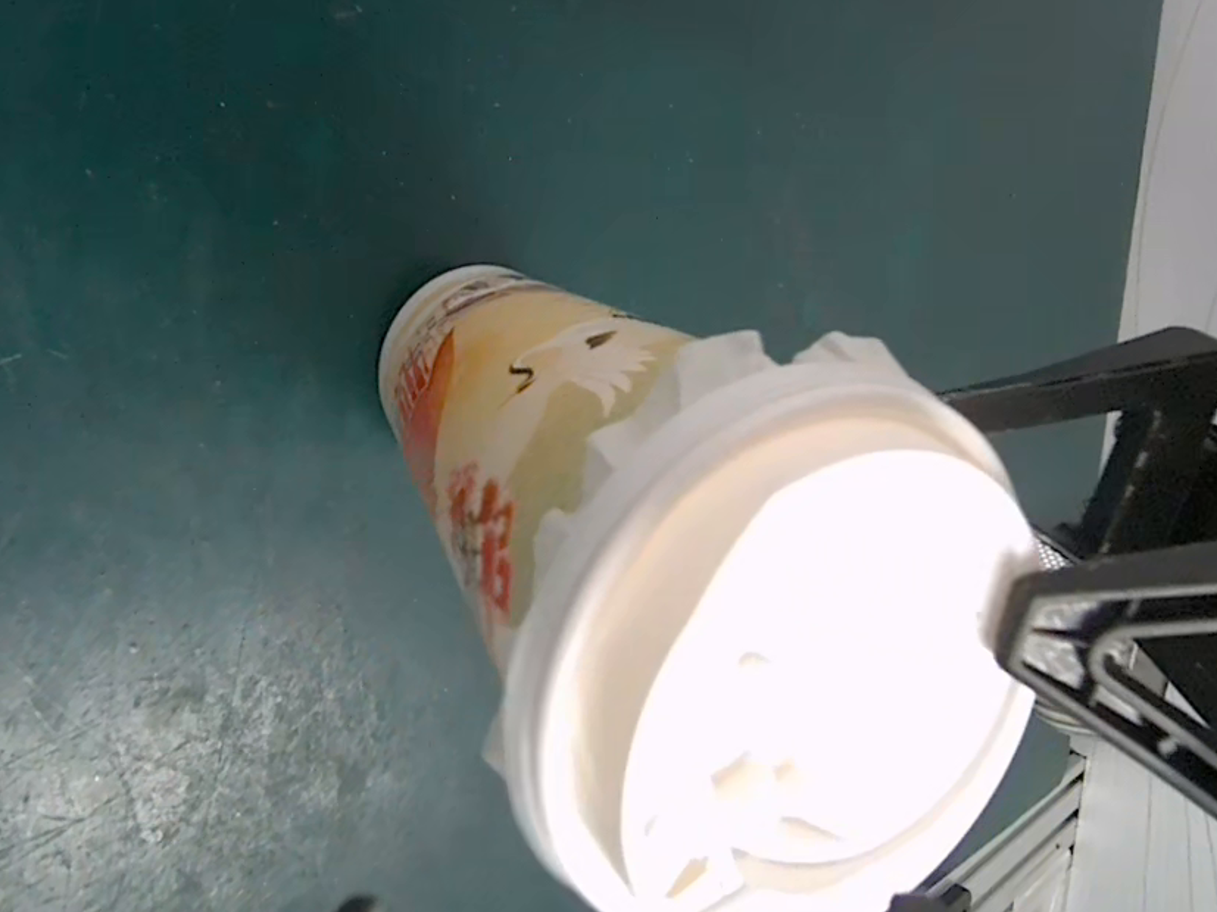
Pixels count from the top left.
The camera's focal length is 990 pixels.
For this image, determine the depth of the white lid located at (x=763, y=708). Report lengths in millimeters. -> 139 millimeters.
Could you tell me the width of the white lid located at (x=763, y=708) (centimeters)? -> 8.3 centimeters.
